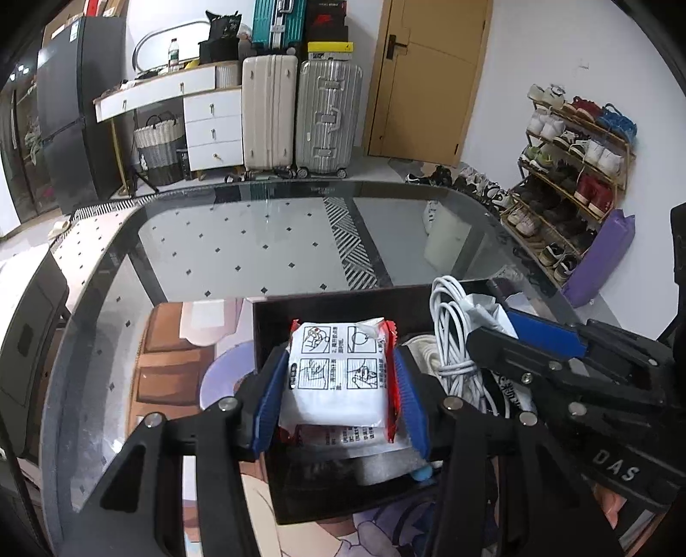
Input: does the point at 385,169 sit further than 0.8 meters away from the lens
Return JSON.
Output: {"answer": true}
Input: does the point at 488,184 sit further than 3 meters away from the lens
Return JSON.
Output: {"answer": false}
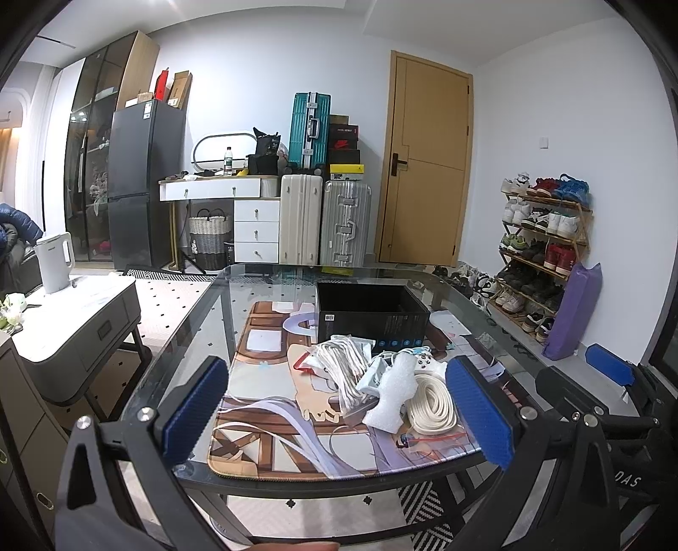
Input: does the point at 157,357 sit further than 0.18 meters away from the lens
Return JSON.
Output: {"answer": true}
Input: does the point at 448,286 sit further than 0.31 meters away from the lens
Return JSON.
Output: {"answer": true}
